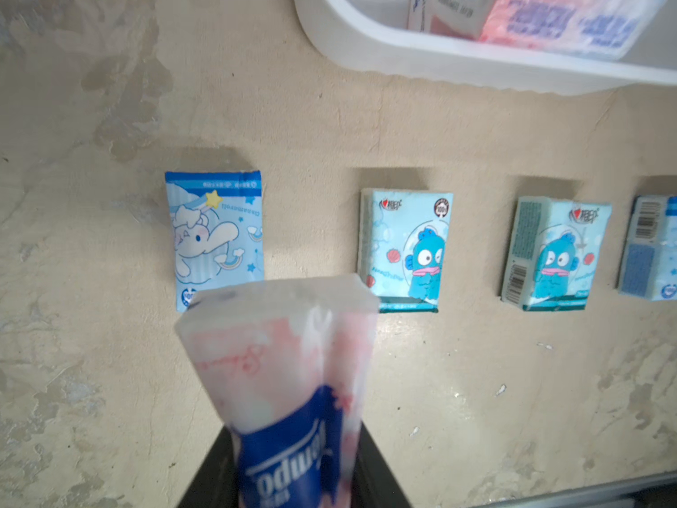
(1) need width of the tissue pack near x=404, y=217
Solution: A grasp on the tissue pack near x=404, y=217 requires a jaw opening of about 5.2cm.
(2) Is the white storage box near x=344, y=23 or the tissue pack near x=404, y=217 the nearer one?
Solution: Of the tissue pack near x=404, y=217 and the white storage box near x=344, y=23, the one nearer the lens is the white storage box.
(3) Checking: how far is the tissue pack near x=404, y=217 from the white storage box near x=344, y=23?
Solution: The actual distance between the tissue pack near x=404, y=217 and the white storage box near x=344, y=23 is close to 9.8cm.
